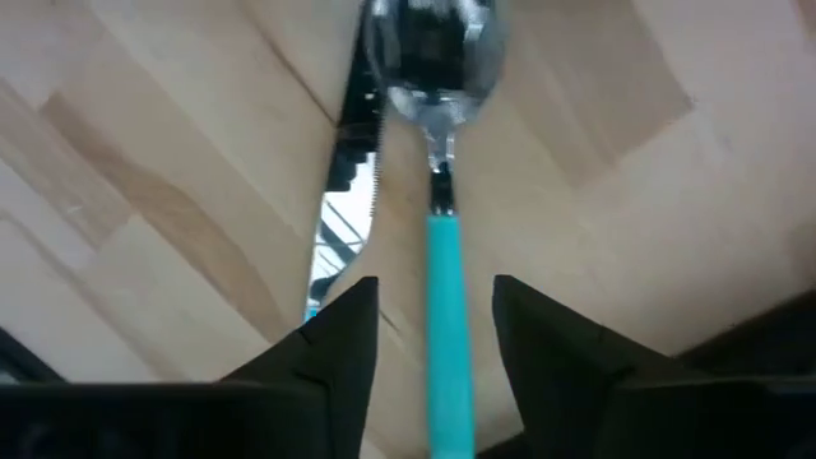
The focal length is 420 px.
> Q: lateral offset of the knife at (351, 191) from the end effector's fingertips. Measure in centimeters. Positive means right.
-3.0
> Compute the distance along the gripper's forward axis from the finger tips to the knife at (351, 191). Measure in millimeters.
48
